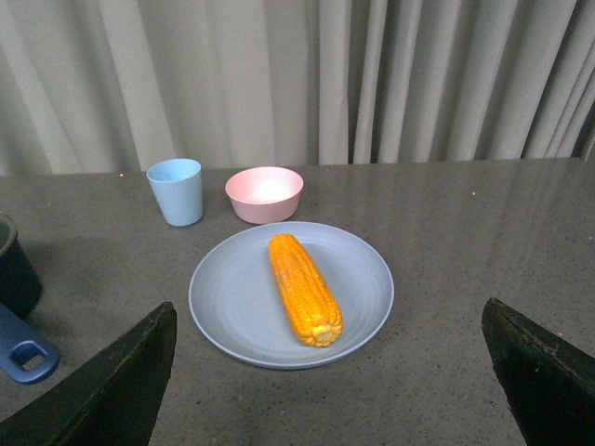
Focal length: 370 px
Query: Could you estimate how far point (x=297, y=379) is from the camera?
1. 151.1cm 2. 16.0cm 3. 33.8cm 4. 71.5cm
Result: 3.
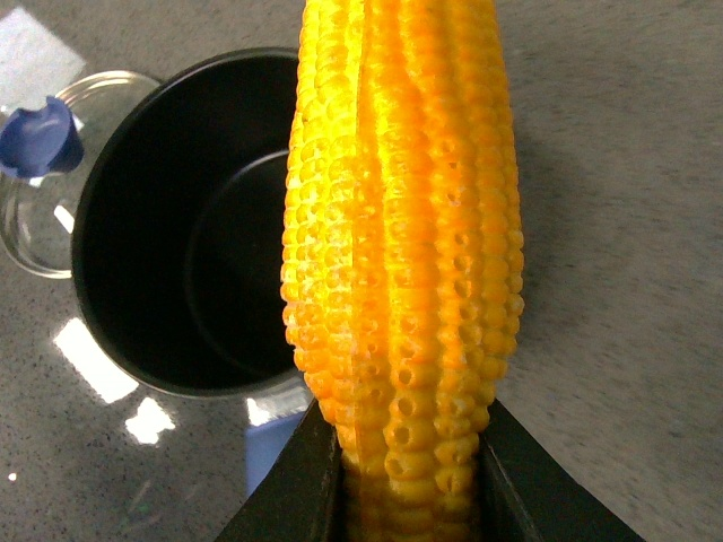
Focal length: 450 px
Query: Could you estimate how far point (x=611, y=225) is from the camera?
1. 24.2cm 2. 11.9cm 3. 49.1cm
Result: 1.
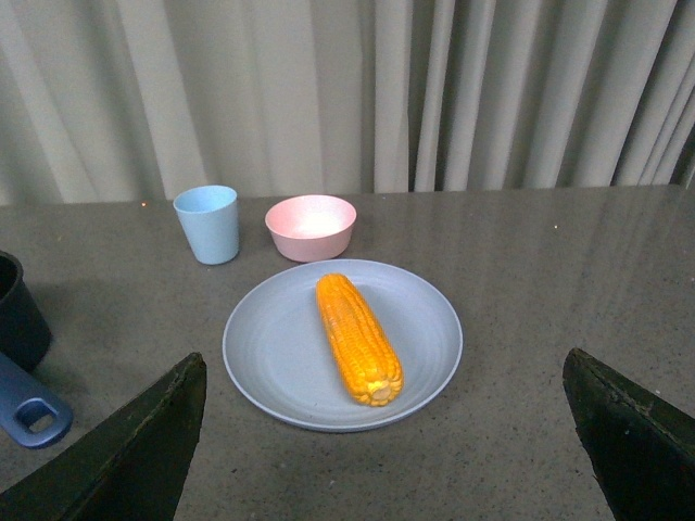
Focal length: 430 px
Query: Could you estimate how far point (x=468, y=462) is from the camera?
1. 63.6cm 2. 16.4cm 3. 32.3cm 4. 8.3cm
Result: 3.
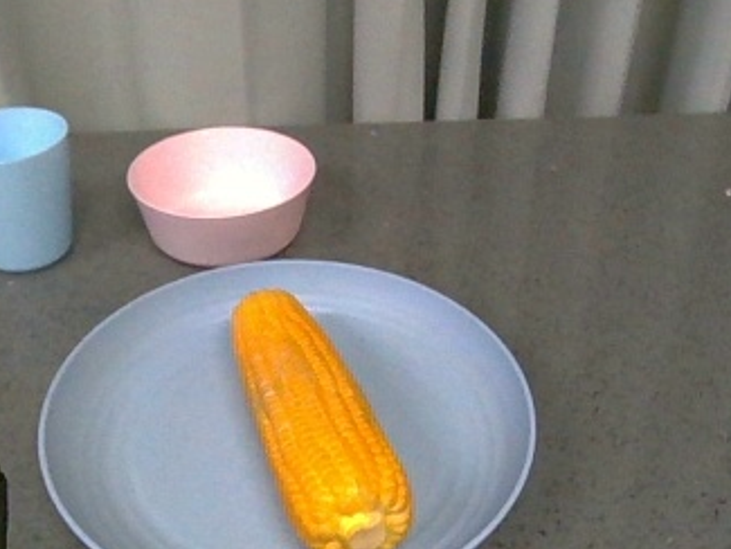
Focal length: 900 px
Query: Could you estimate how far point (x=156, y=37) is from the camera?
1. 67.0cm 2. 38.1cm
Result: 1.
